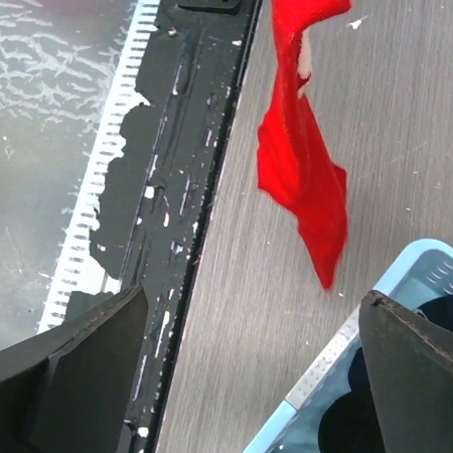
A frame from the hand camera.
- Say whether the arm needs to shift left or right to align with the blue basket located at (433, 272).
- Right.
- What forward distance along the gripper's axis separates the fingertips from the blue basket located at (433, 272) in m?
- 0.109 meters.
